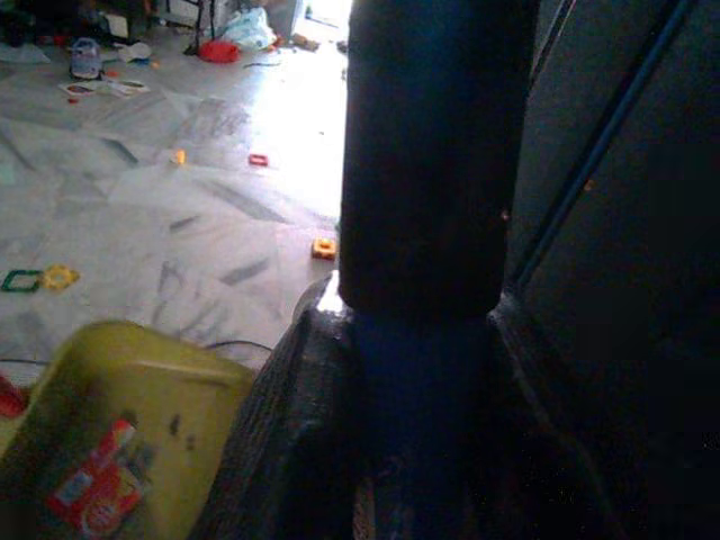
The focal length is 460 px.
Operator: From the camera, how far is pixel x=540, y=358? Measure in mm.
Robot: 64 mm.
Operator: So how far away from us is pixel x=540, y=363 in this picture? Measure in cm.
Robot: 6.3 cm.
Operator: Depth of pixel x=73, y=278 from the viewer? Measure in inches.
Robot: 43.9 in.
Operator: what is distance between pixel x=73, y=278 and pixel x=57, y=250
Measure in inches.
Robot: 4.9 in.
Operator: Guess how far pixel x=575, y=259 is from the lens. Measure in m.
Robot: 0.396 m.
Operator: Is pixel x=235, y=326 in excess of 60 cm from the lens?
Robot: Yes.
